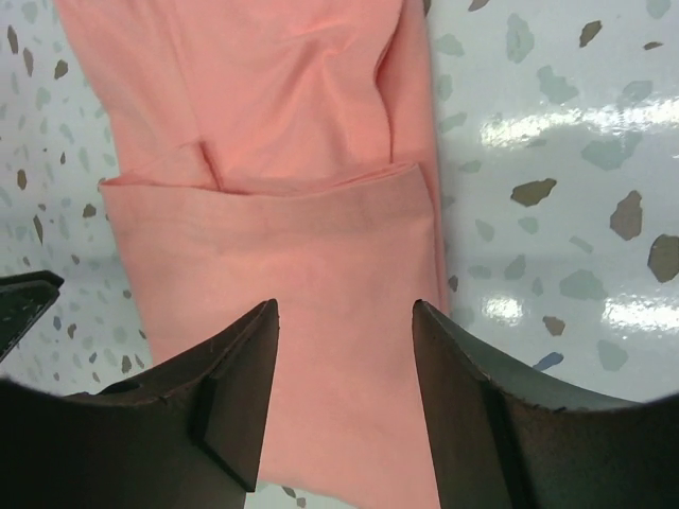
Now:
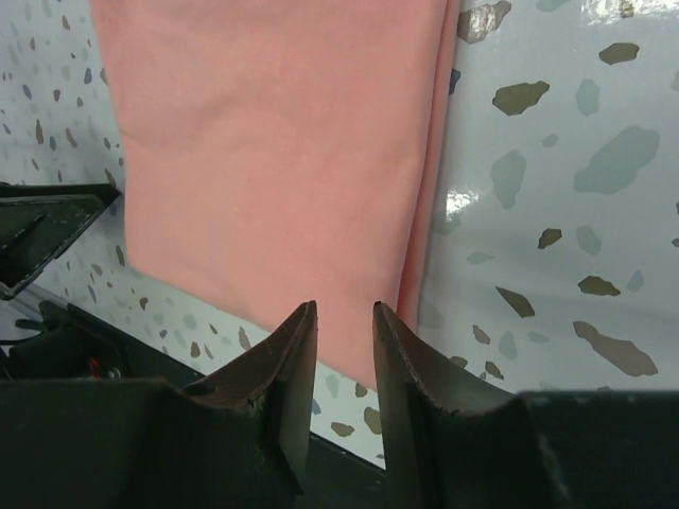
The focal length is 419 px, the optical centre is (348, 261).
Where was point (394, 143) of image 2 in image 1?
out of view
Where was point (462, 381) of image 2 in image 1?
on the gripper
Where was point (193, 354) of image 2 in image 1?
out of view
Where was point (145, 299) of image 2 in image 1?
out of view
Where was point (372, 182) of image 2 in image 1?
out of view
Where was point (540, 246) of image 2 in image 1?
out of view
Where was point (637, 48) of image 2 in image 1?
out of view
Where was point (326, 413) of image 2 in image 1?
out of view
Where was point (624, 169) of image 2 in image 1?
out of view
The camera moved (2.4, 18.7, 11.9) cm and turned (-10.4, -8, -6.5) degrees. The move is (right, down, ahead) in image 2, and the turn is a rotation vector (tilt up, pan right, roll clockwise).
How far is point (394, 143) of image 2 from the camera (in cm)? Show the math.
In image 1: out of view, so can't triangulate
Depth ≈ 17.2 cm
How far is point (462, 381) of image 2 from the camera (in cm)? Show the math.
In image 1: it moves with the camera, so can't triangulate
Depth ≈ 7.8 cm
